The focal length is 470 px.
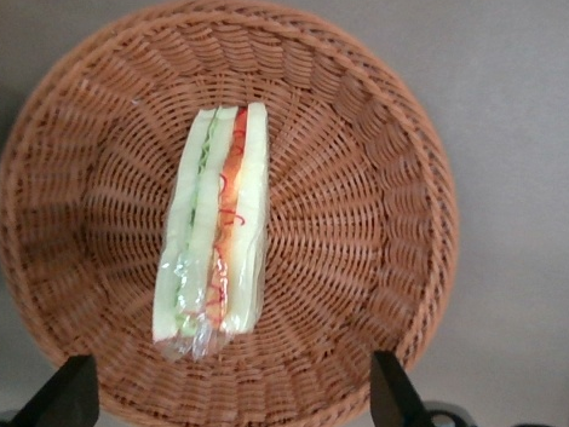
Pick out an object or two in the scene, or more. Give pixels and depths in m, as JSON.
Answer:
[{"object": "basket", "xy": [365, 226], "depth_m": 0.332}]

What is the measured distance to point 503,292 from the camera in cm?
34.7

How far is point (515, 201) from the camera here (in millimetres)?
331

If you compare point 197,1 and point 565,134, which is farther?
point 565,134

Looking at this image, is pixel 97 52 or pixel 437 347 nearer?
pixel 97 52

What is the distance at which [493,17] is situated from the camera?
0.31m

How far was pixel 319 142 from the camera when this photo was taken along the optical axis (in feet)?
1.04

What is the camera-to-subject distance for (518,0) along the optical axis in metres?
0.30

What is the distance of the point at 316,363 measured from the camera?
1.144 ft

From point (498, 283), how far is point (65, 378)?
0.31 meters

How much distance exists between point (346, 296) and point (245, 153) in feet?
0.45

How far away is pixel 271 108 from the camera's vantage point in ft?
1.03

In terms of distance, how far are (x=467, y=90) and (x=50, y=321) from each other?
0.33 meters

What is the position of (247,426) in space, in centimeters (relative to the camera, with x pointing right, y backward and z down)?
(-2.6, -33.2, 15.0)

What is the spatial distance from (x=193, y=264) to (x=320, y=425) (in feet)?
0.52

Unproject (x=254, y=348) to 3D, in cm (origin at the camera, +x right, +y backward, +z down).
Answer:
(-2.2, -35.9, 10.3)

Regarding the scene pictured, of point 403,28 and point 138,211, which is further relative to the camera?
point 138,211

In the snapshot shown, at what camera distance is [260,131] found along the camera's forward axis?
11.25 inches
